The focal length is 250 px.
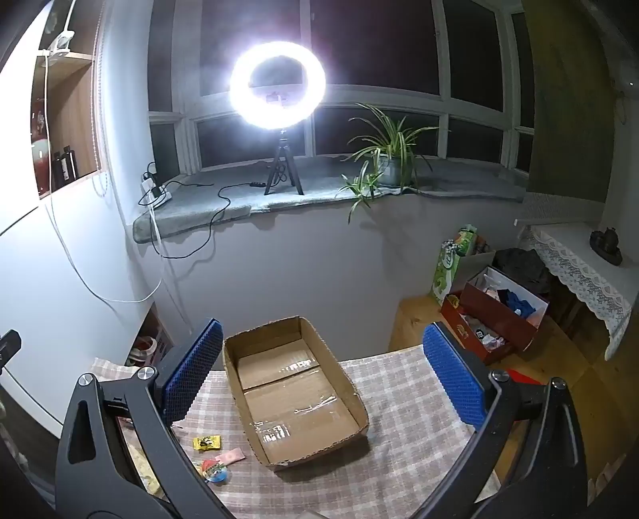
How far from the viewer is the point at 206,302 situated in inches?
31.98

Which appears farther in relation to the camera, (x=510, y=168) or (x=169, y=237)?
(x=510, y=168)

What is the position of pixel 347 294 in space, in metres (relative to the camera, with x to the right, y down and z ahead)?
(0.094, 0.156, 0.883)

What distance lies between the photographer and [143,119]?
0.68 metres

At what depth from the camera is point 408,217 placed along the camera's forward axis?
2.532ft

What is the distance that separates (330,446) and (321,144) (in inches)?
55.77

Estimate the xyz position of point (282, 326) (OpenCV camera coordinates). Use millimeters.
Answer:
(-76, 148, 468)

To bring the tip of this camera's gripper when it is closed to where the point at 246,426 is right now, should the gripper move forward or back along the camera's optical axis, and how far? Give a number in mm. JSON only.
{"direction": "forward", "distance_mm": 152}

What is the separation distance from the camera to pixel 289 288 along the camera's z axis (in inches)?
32.63

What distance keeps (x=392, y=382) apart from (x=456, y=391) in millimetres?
371

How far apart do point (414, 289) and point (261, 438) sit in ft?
2.65

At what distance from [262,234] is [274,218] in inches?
2.46

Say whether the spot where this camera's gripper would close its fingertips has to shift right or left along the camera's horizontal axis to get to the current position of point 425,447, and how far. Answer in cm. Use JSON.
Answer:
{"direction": "right", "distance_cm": 16.3}

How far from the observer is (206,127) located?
3.918ft

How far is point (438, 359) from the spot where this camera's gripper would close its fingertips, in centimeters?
6.4

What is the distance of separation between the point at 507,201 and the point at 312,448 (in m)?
1.05

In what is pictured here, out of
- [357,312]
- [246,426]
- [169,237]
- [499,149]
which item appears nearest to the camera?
[246,426]

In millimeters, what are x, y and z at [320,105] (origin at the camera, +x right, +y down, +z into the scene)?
(-5, -837, 1234)

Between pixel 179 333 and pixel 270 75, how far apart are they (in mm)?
1373

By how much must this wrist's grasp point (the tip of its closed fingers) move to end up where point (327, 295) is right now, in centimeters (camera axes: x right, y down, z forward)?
(2.0, 11.7, 73.7)

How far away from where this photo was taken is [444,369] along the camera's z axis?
0.09 m

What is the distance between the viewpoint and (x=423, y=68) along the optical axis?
115.9 centimetres

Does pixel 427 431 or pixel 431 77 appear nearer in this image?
pixel 427 431

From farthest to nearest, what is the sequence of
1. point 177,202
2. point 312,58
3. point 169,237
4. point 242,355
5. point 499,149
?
point 499,149 > point 177,202 > point 169,237 > point 312,58 > point 242,355

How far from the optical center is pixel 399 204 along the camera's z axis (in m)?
0.74

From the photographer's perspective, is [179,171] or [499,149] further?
[499,149]

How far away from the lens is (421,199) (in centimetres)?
74.4
